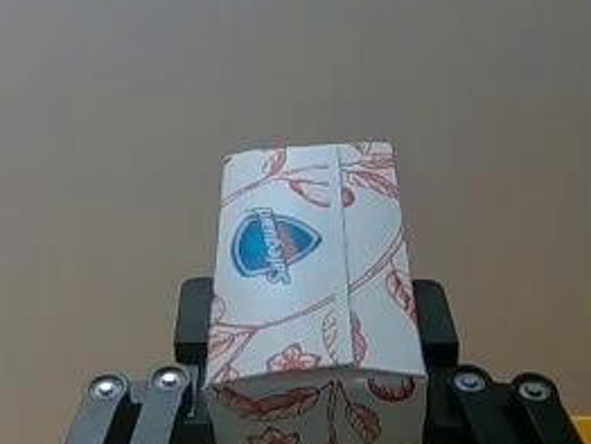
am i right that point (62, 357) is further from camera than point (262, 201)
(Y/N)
Y.
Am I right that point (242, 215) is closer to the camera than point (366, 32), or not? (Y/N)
Y.
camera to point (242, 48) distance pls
17.1 inches.
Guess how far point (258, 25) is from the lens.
17.0 inches.
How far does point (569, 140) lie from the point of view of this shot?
17.0 inches.
